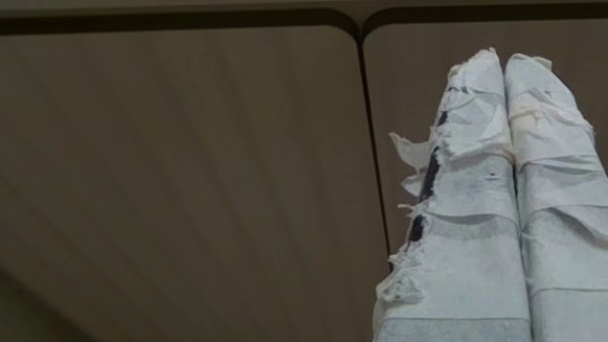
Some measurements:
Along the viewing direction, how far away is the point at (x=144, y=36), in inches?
18.1 inches.
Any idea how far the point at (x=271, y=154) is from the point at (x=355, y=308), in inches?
14.6 inches.
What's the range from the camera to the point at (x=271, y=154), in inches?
22.5 inches.
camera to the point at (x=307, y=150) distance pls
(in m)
0.562 meters.
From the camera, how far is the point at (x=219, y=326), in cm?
94.8 centimeters.
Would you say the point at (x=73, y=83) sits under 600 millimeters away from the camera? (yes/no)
Yes.
